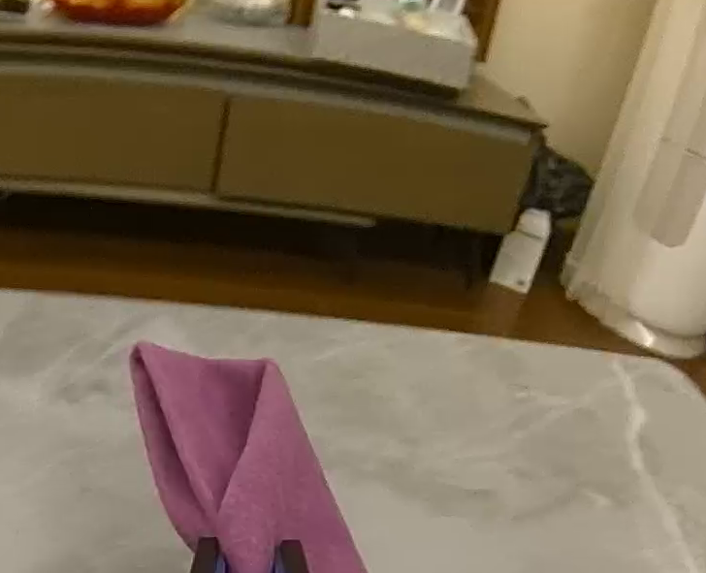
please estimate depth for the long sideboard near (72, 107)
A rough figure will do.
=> 112 cm
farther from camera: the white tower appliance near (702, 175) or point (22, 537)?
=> the white tower appliance near (702, 175)
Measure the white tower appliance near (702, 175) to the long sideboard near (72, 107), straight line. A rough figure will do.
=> 122 cm
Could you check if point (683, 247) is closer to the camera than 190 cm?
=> yes
